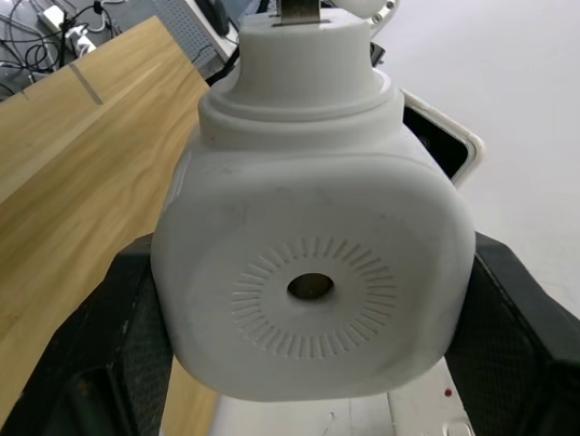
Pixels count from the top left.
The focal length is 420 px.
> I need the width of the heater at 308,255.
About 2.0 inches.
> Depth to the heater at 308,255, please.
I'd say 2.9 inches.
